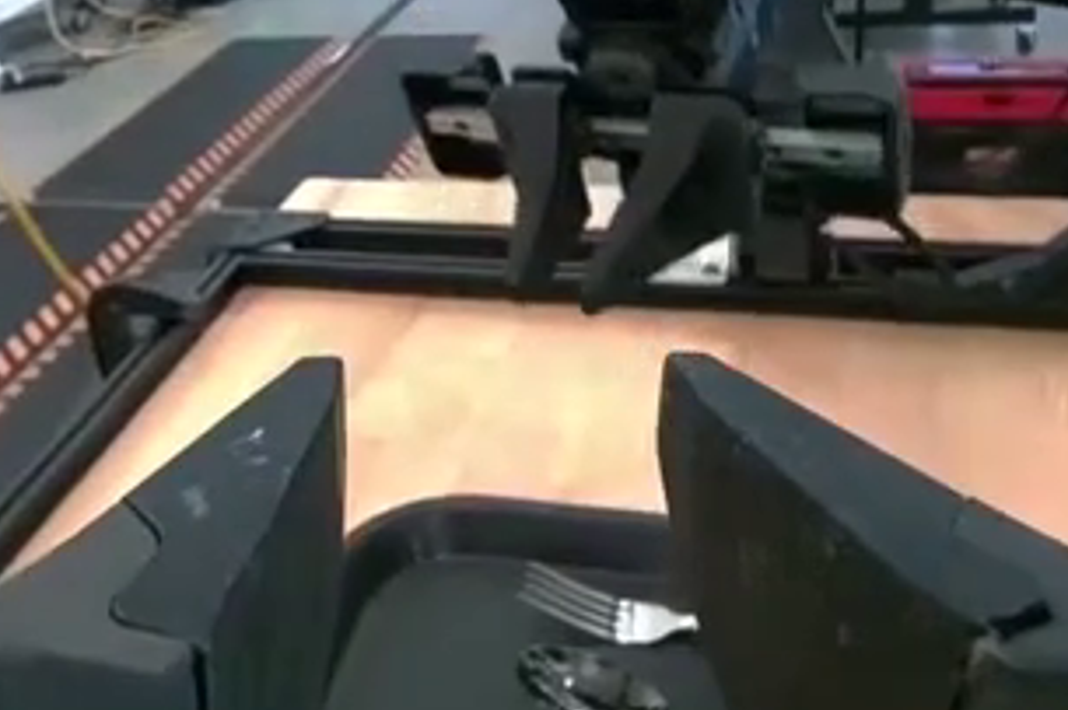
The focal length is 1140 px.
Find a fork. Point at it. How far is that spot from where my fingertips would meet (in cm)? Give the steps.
Where the fingertips would meet: pixel (503, 426), depth ≈ 11.0 cm
Fork: pixel (625, 620), depth ≈ 49.2 cm
Ahead = object depth − fingertip depth = 49.2 − 11.0 = 38.2 cm
Right of the fingertips ≈ 8.9 cm
Down from the fingertips ≈ 15.2 cm
Straight-line distance = √(ahead² + right² + down²) = √(38.2² + 8.9² + 15.2²) = 42.1 cm
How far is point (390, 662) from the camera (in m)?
0.485
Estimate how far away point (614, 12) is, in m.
0.395
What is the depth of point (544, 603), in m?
0.506
